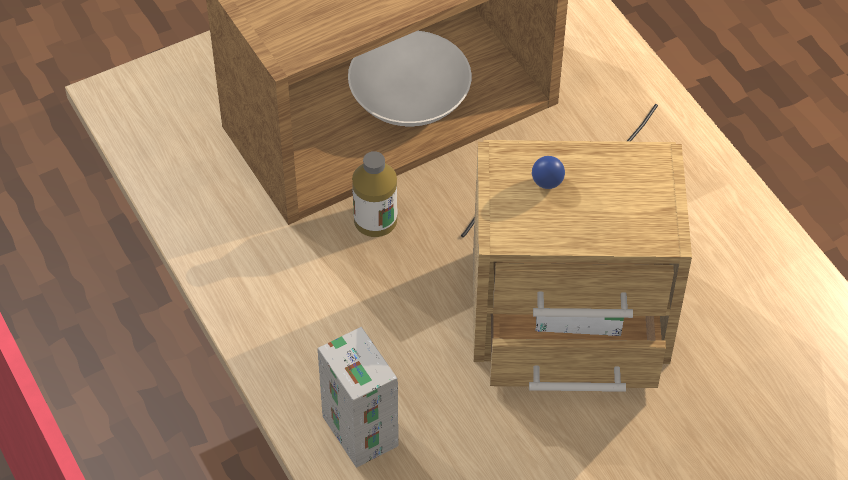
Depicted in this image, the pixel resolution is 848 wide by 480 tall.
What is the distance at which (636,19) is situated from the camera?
151.20 inches

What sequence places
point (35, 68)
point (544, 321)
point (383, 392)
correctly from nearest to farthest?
1. point (383, 392)
2. point (544, 321)
3. point (35, 68)

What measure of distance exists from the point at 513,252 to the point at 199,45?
77.6 cm

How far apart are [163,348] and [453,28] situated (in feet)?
2.848

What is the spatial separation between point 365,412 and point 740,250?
641mm

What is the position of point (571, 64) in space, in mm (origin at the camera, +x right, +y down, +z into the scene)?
(227, -270, 2869)

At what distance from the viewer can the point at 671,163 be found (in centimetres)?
243.6

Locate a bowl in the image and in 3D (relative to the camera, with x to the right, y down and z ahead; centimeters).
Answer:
(411,79), at (-1.9, -24.2, 282.0)

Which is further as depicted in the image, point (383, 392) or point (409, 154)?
point (409, 154)

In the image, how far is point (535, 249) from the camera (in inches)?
92.60

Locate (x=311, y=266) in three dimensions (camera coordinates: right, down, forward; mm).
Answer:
(-159, 37, 2639)

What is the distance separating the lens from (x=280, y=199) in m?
2.662

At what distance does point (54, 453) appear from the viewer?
7.235ft

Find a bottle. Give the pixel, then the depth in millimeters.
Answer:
(374,196), 2595 millimeters

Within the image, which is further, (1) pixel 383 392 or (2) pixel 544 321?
(2) pixel 544 321

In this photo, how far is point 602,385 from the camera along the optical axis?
244.1 cm

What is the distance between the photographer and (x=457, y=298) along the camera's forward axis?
2608 mm

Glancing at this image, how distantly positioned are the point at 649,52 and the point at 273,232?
2.175 ft

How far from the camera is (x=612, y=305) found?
2.413 meters
